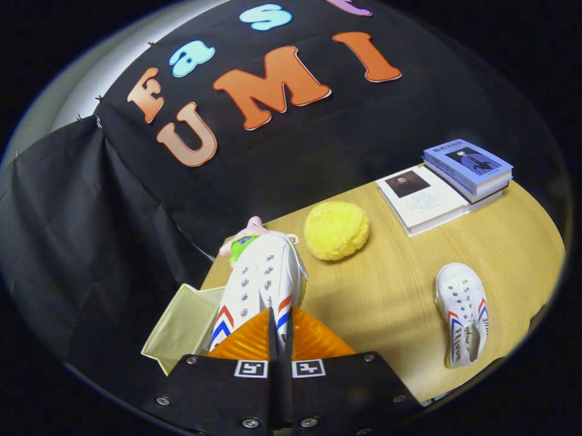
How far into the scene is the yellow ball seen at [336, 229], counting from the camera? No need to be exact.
about 41 cm
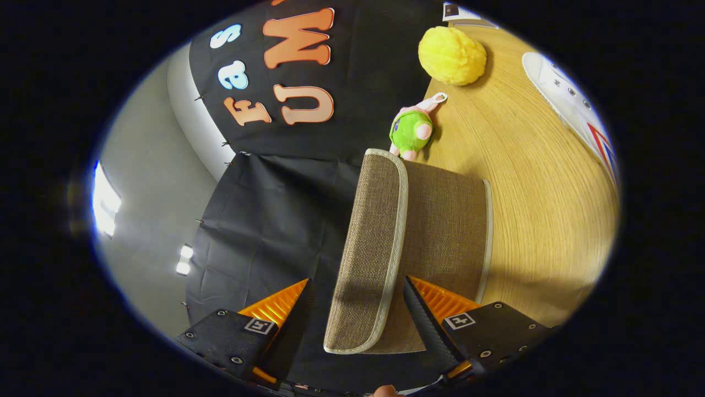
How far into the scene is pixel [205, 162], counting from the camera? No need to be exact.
about 177 cm
